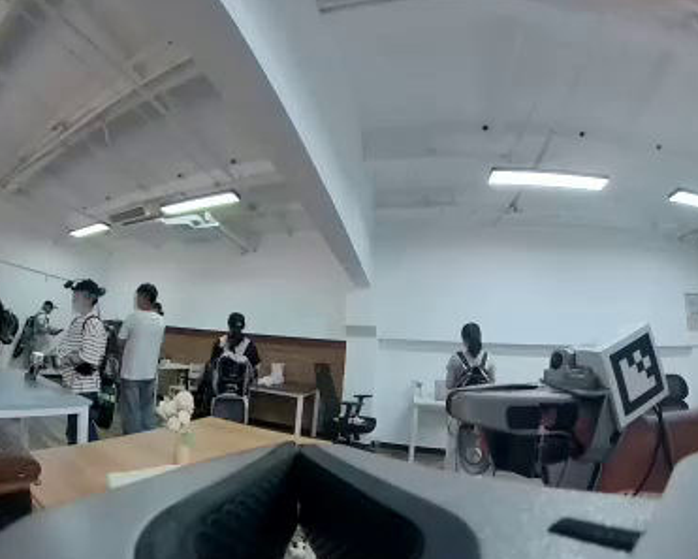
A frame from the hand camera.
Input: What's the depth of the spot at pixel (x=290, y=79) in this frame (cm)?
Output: 112 centimeters
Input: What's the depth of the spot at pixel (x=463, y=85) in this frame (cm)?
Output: 225 centimeters
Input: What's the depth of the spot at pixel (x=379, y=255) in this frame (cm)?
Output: 410 centimeters
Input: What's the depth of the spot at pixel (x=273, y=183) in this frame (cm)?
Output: 338 centimeters
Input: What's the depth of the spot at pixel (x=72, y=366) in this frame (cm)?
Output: 136 centimeters
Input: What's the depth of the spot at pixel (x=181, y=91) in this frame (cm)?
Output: 216 centimeters
